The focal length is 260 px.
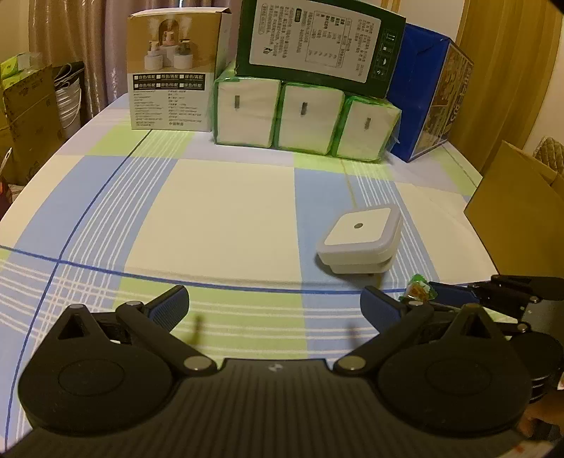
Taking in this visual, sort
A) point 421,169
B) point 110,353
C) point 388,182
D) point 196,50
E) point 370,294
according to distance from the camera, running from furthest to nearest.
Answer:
point 421,169, point 388,182, point 196,50, point 370,294, point 110,353

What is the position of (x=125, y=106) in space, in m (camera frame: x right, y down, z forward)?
(-0.300, -0.235, 0.401)

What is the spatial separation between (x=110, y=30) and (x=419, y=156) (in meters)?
1.43

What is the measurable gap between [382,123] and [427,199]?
0.12 meters

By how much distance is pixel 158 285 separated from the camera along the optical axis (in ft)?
0.60

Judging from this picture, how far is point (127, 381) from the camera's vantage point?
4.7 cm

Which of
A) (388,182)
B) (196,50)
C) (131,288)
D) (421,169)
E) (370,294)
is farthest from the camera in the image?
(421,169)

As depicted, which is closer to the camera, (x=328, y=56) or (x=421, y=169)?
(x=328, y=56)

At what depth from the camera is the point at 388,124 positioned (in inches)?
12.92

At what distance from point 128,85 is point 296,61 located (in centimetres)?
23.7

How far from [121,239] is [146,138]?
0.634ft

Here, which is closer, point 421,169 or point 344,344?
point 344,344

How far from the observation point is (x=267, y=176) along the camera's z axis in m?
0.30

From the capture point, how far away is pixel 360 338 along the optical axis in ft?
0.59

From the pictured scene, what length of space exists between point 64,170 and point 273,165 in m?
0.28

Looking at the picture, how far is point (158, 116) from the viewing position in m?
0.33

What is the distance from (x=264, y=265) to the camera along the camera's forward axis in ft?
0.71

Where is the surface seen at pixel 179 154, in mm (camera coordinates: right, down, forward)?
(-131, -95, 308)

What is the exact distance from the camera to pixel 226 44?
298mm

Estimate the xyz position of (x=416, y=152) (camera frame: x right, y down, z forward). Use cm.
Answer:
(23.5, -13.2, 40.2)

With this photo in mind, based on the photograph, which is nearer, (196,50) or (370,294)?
(370,294)

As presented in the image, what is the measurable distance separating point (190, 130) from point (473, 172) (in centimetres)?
56.3

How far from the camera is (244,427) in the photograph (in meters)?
0.04
